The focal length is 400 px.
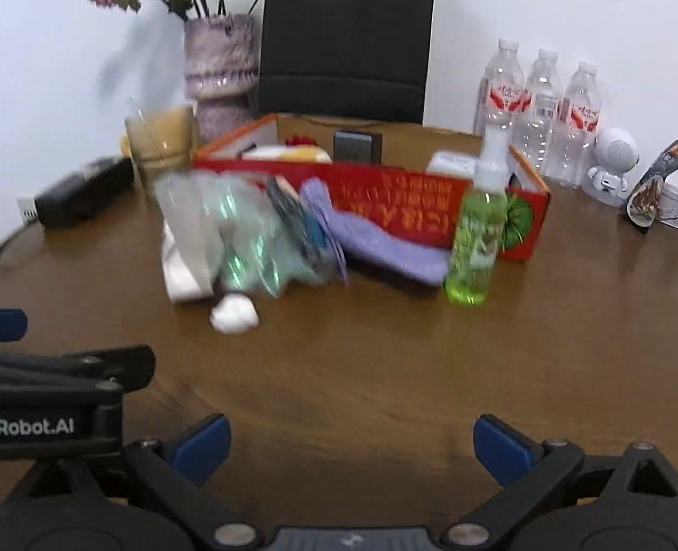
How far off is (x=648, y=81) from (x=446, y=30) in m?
0.358

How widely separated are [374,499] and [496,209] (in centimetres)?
18.9

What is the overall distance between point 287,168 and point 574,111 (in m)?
0.475

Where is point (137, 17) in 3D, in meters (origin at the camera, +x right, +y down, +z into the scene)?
(-0.426, -0.560, 0.634)

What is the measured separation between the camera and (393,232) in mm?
350

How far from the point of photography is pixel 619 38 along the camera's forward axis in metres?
0.446

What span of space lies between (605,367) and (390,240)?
0.196 m

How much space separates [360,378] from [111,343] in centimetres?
16.9

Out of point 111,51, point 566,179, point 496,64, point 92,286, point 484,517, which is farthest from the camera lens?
point 111,51

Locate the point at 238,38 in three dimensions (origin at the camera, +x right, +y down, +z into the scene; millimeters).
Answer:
(-163, -383, 543)

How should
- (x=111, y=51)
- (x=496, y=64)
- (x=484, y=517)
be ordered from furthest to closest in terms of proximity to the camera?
(x=111, y=51)
(x=496, y=64)
(x=484, y=517)

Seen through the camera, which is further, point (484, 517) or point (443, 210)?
point (443, 210)

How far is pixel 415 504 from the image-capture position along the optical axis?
0.154 metres

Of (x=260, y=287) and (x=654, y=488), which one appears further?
(x=260, y=287)

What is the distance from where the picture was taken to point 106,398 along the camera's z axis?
9.8 centimetres

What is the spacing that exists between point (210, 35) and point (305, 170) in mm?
393

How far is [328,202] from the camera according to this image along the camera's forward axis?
31.1cm

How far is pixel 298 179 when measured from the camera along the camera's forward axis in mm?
335

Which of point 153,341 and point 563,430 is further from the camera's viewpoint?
point 153,341

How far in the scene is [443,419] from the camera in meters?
0.195

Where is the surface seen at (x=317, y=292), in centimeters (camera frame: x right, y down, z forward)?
(-1.6, 1.2, 28.8)

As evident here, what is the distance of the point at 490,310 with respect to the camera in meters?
0.278

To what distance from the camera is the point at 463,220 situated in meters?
0.257
